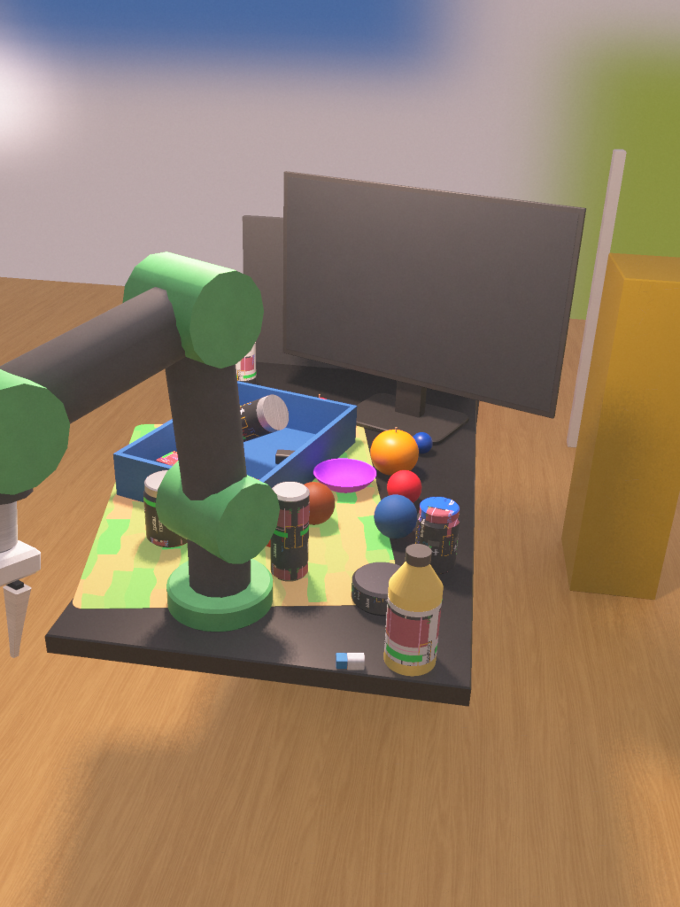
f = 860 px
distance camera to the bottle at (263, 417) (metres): 1.4
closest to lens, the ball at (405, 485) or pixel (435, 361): ball at (405, 485)
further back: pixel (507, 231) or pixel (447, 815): pixel (447, 815)
